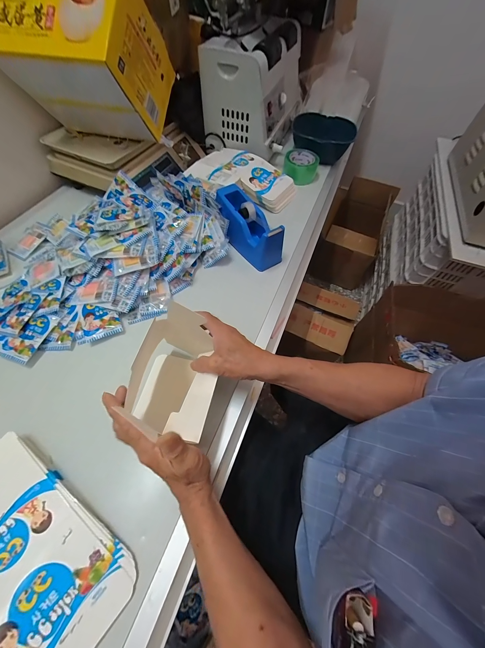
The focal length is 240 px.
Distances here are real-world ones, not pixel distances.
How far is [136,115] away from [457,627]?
0.84 meters

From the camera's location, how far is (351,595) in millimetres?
178

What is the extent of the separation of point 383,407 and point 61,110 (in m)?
0.96

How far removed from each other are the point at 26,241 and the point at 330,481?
0.79m

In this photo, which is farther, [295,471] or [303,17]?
[303,17]

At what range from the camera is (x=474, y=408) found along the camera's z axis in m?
0.22

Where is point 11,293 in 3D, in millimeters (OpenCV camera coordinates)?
(-471, -62, 500)

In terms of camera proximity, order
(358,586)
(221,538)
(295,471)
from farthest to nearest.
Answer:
1. (295,471)
2. (221,538)
3. (358,586)

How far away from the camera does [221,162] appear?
2.430 feet

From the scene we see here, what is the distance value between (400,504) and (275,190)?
0.71 m

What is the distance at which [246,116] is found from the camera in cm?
70.4

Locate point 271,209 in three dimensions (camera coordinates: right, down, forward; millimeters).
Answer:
(83, -321, 690)

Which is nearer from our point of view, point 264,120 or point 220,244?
point 220,244

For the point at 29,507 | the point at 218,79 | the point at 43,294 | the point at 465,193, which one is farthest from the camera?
the point at 465,193

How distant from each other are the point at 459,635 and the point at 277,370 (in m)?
0.24

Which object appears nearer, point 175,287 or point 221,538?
point 221,538

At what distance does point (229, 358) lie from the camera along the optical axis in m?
0.33

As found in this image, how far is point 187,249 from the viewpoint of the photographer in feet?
1.75

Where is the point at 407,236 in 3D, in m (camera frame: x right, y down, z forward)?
(0.756, -0.401, 1.121)

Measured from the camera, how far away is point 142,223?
1.687ft

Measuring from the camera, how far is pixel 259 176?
693 millimetres

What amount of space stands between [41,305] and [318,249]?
1.20 meters

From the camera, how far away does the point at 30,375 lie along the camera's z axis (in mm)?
436
